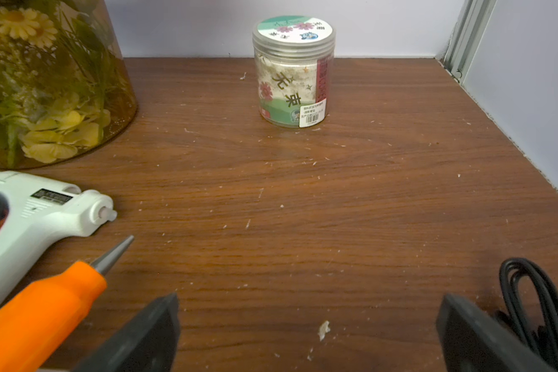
### For a person standing where the camera is and facing the same way, which hand, left or right, is farther from the orange gun?
A. left
B. right
B

### If the frame stays fixed, which way must the picture move to put the orange gun in the centre, left or right?
A. right
B. left
A

